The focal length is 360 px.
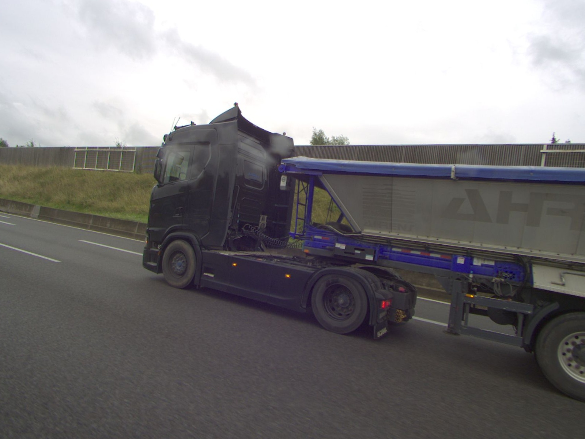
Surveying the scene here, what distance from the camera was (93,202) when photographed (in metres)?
28.1

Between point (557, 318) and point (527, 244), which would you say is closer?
point (557, 318)

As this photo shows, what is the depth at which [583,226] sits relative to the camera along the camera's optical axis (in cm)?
482

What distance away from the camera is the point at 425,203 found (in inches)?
224

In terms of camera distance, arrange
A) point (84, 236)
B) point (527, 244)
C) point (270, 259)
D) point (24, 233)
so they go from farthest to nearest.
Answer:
point (84, 236) → point (24, 233) → point (270, 259) → point (527, 244)

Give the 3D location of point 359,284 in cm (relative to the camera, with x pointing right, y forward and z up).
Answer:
(109, 590, -102)

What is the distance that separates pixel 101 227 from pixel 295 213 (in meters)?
17.8

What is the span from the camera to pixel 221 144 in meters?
7.50

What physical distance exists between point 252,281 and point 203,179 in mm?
3033

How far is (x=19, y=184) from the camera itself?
36.9 meters

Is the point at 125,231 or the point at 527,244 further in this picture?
the point at 125,231

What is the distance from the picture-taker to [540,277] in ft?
17.0

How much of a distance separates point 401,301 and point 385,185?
1.78 metres

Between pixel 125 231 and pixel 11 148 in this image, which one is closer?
pixel 125 231

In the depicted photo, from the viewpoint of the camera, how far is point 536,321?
4.66 metres

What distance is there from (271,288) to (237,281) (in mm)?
849

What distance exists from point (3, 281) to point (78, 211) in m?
25.0

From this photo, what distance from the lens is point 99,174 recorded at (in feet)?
112

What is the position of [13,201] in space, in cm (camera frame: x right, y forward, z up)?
(-2632, 3312, 167)

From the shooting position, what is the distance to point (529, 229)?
16.8 feet

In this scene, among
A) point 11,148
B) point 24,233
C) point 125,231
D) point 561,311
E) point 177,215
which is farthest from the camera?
point 11,148

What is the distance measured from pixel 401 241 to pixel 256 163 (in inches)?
120

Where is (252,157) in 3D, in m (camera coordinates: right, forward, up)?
(-0.78, 6.98, 1.15)
